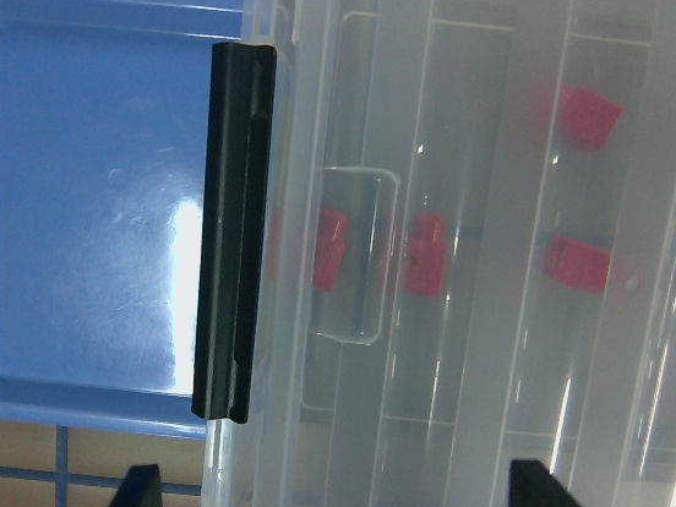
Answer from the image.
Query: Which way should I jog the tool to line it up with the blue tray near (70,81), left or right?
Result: Left, that's it.
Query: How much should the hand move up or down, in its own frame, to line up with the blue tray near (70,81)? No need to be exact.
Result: Move 0.17 metres up.
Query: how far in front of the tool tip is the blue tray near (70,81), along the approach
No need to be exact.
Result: 0.28 metres more.
